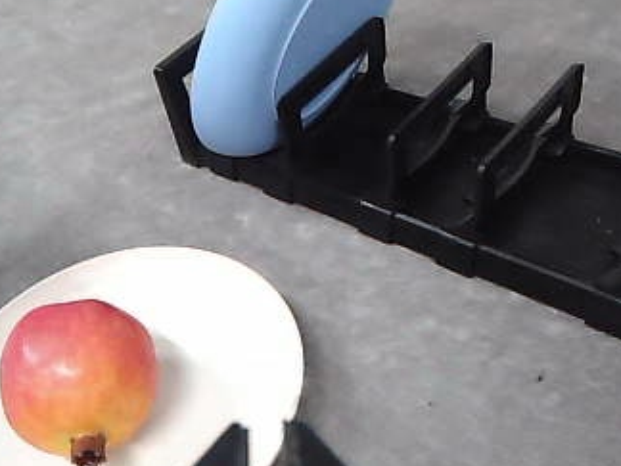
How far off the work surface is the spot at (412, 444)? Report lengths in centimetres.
0.0 cm
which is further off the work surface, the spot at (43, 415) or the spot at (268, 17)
the spot at (268, 17)
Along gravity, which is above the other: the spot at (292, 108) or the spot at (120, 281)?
the spot at (292, 108)
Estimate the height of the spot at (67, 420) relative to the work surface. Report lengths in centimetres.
4.4 cm
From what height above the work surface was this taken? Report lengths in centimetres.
36.9 cm
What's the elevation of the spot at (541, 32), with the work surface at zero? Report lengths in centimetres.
0.0 cm
